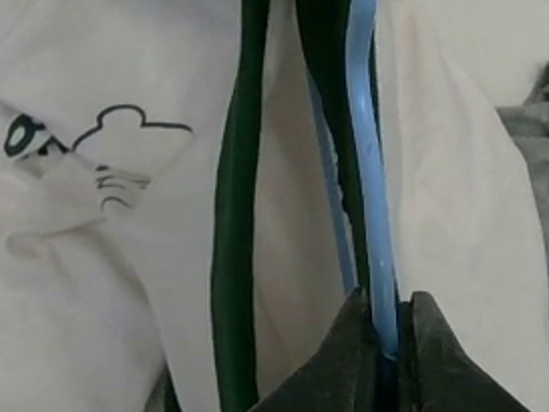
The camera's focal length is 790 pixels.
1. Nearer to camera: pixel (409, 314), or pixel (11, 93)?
pixel (409, 314)
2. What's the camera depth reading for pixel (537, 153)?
32.6 centimeters
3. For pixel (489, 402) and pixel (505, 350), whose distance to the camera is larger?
pixel (505, 350)
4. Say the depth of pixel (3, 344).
33.3 centimeters
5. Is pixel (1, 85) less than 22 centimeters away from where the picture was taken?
no
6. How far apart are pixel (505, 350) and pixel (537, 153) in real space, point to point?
8.8 centimeters
